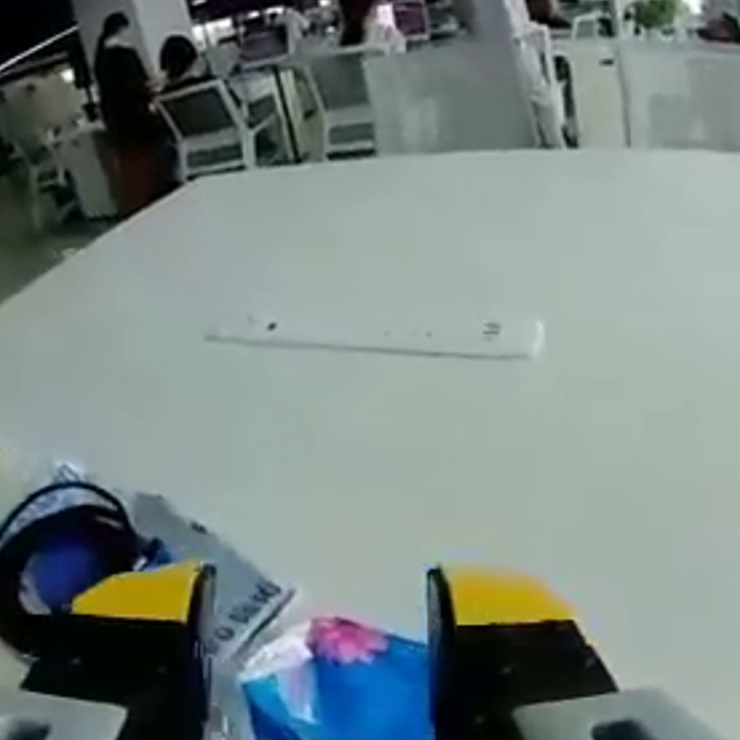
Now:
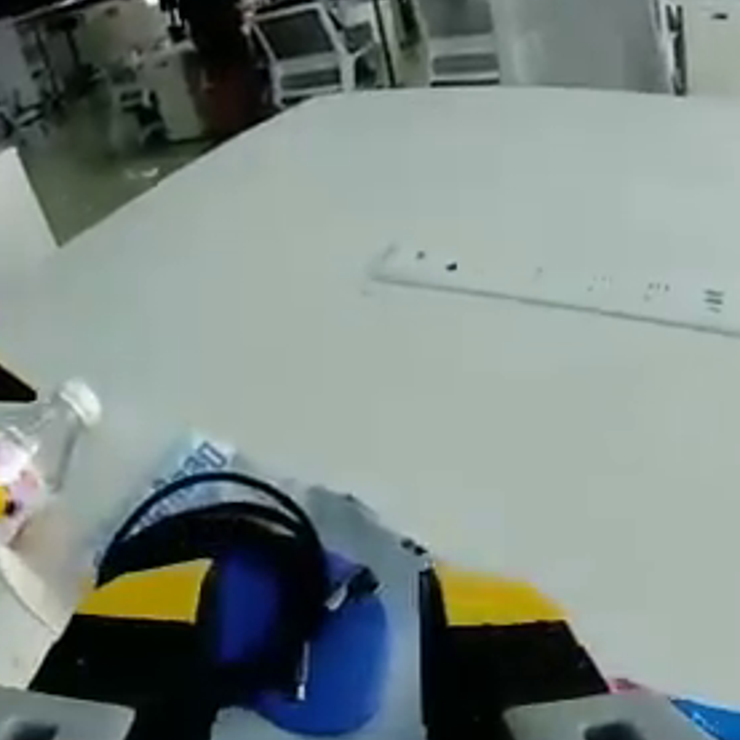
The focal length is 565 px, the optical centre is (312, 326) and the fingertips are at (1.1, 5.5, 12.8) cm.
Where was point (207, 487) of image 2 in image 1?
[63, 494]
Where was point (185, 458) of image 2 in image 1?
[50, 476]
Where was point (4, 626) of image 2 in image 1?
out of view
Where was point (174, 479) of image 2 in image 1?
[38, 489]
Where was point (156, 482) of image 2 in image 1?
[28, 494]
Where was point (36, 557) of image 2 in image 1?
out of view
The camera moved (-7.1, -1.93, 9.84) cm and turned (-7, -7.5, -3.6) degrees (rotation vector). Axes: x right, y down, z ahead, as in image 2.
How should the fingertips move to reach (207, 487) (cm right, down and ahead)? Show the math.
Match in image 1: (63, 494)
Lens distortion: too large to triangulate
Estimated depth: about 27.4 cm
Right of the camera: about -5.3 cm
Down from the camera: about 8.2 cm
Offset = (right, down, depth) - fingertips = (-5.3, 8.2, 27.4) - (1.1, 5.5, 12.8) = (-6.4, 2.7, 14.6) cm
If I closed now, would that point be between the fingertips? no
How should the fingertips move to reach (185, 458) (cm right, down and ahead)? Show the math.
Match in image 1: (50, 476)
Lens distortion: too large to triangulate
Estimated depth: about 27.8 cm
Right of the camera: about -6.5 cm
Down from the camera: about 6.7 cm
Offset = (right, down, depth) - fingertips = (-6.5, 6.7, 27.8) - (1.1, 5.5, 12.8) = (-7.6, 1.2, 15.0) cm
If I closed now, would that point be between the fingertips? no
